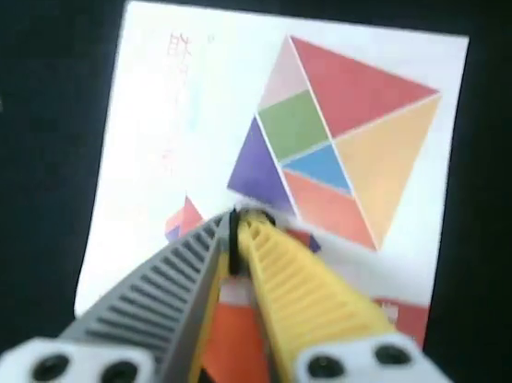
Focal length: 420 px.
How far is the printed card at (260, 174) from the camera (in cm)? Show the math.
Physical span: about 12.1 cm
Edge pixels: (102, 157), (444, 194)
Span in pixels = sqrt((444 - 102)^2 + (194 - 157)^2) = 344 px
Distance = focal length * physical span / span in pixels = 420 * 12.1 / 344 = 14.8 cm
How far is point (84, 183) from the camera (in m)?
0.157
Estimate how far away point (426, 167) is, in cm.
14.0
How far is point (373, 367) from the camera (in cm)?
7.1
